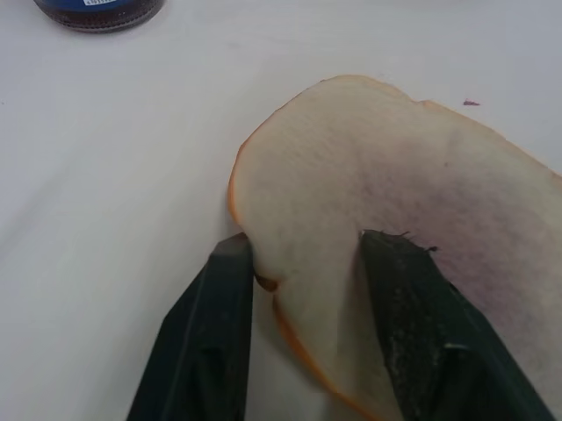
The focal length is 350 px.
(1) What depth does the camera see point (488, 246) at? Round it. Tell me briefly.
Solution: 4 in.
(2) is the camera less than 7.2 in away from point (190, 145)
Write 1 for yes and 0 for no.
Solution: 1
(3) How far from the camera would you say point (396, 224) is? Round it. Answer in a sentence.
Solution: I'd estimate 4 in.
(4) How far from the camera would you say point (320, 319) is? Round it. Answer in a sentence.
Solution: I'd say 4 in.
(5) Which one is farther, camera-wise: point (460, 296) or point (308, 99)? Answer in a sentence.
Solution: Point (308, 99), it's more distant.
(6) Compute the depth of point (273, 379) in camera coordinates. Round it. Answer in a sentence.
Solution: It's 3 in away.
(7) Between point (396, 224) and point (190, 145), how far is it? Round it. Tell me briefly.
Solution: Roughly 3 in in a straight line.
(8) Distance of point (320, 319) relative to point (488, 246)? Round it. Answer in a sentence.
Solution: I'd say 2 in.
